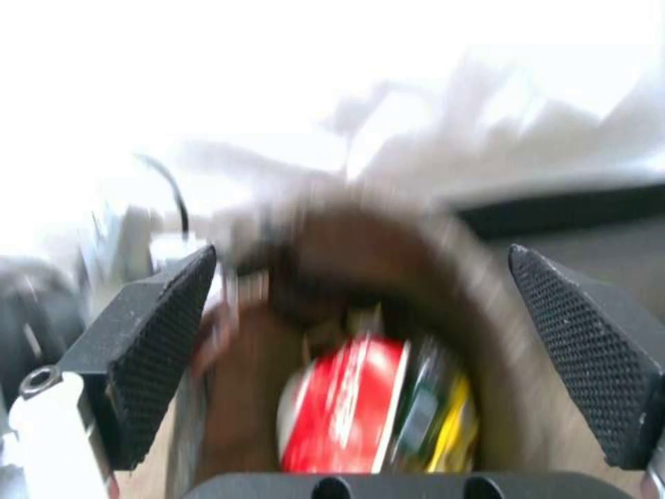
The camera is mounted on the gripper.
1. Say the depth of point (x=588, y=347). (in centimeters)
8.7 centimeters
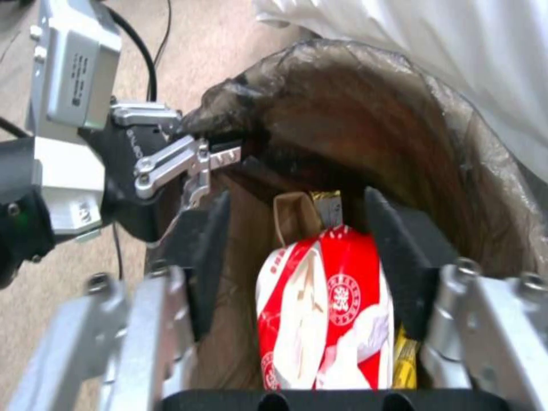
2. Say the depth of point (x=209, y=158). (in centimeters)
18.2 centimeters
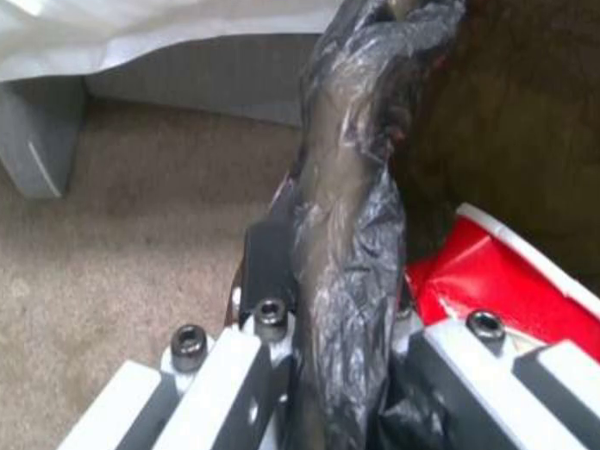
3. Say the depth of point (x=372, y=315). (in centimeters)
9.7 centimeters
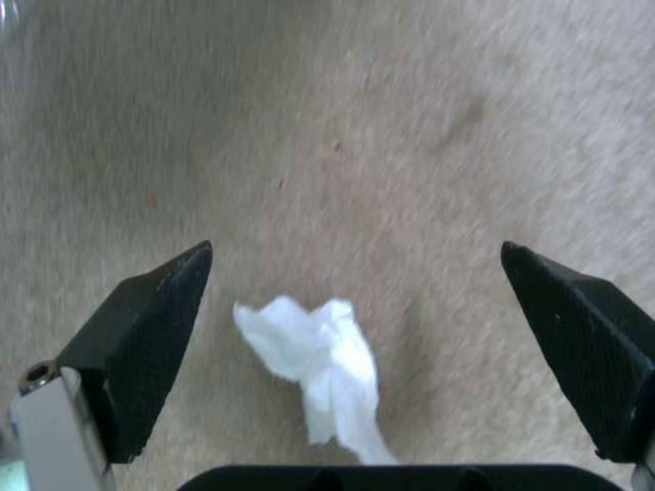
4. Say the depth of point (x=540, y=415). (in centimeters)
18.4 centimeters
